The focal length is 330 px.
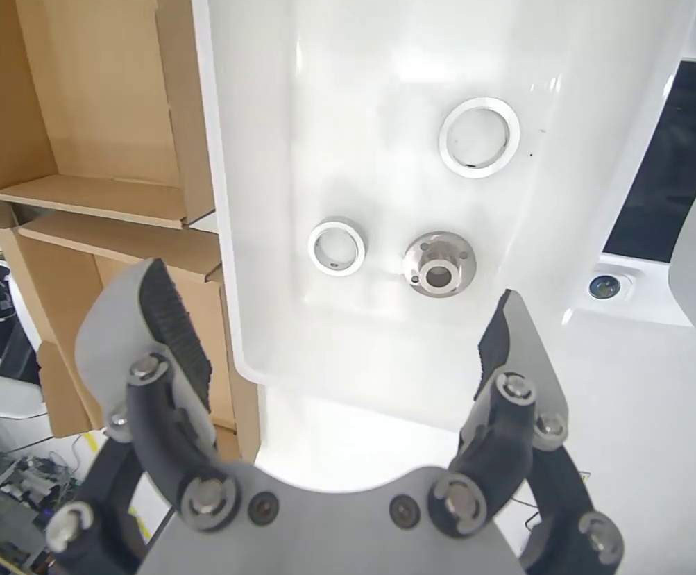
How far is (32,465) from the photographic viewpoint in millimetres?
2867

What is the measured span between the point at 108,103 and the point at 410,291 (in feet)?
1.016

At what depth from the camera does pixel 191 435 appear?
2.77 inches

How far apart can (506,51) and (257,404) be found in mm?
417

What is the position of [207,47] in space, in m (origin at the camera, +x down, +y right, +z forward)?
(-0.111, -0.065, 0.142)

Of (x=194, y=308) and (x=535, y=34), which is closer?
(x=535, y=34)

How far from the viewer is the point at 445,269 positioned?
252 millimetres

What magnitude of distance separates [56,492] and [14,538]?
0.504m

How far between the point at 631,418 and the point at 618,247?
867mm

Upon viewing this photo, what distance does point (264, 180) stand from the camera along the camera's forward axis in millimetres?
269

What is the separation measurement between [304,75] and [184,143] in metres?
0.095

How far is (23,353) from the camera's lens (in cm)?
123.5

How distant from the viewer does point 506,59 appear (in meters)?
0.195

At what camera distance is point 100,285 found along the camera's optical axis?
1.233 feet

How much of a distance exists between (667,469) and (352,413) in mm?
1540

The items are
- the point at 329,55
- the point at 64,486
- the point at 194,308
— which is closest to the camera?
the point at 329,55

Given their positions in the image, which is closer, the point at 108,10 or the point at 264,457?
the point at 108,10

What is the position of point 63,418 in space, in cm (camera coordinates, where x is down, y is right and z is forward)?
(19.1, -41.4, 44.8)

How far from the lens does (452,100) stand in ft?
0.697

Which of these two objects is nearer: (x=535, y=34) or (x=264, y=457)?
(x=535, y=34)

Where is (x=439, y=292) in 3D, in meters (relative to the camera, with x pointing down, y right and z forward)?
(0.004, 0.070, 0.258)

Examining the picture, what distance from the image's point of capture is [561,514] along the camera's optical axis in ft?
0.220

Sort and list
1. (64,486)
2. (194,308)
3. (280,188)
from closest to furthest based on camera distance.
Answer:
(280,188), (194,308), (64,486)
